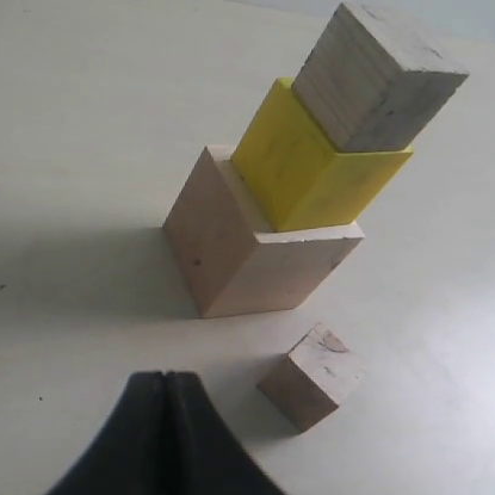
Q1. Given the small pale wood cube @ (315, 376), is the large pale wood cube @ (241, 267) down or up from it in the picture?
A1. Up.

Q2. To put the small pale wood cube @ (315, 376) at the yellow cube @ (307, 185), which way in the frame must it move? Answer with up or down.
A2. Up.

